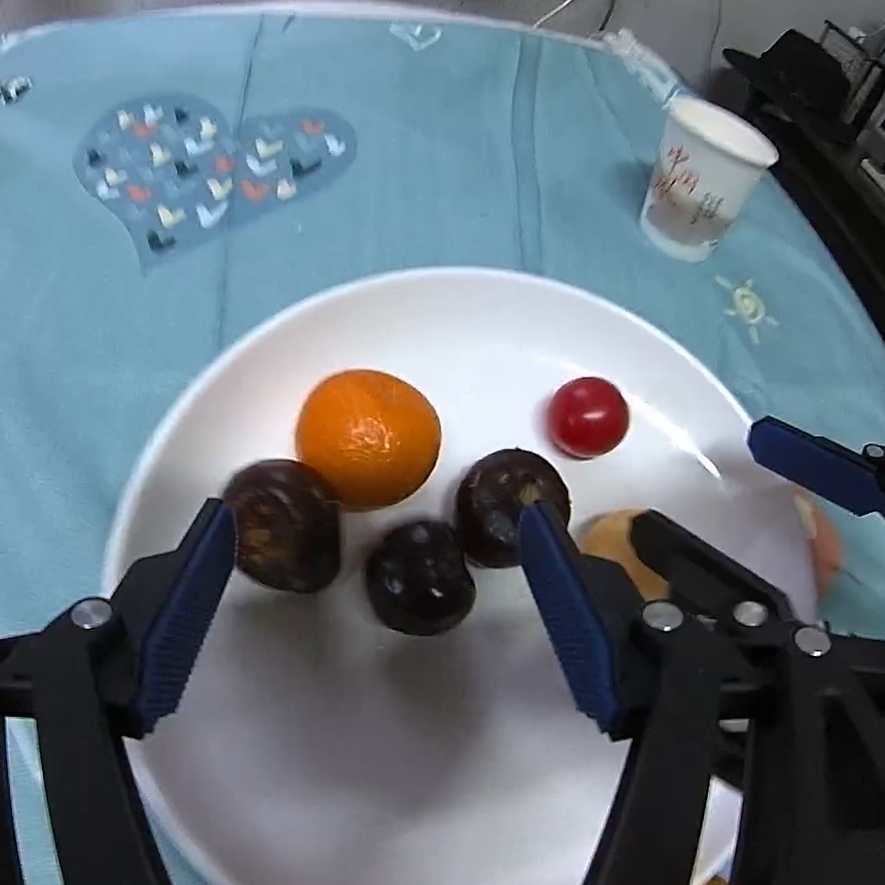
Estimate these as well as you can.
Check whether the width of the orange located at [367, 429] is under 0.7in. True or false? False
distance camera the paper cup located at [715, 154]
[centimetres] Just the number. 23.6
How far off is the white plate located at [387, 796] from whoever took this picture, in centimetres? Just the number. 13.3
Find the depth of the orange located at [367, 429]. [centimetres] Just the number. 16.3
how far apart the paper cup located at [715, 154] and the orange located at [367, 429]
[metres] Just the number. 0.236
